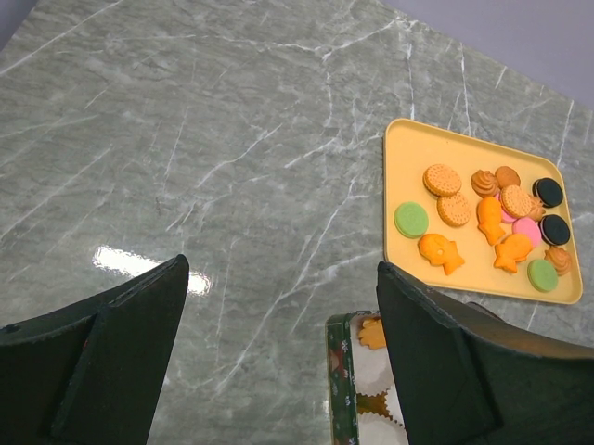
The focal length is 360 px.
Question: To move the orange cookie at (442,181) to the centre of the picture, should it be slid right or left?
Answer: Left.

Question: If the camera panned right, would the orange cookie's distance from the centre of the view grow?
Answer: No.

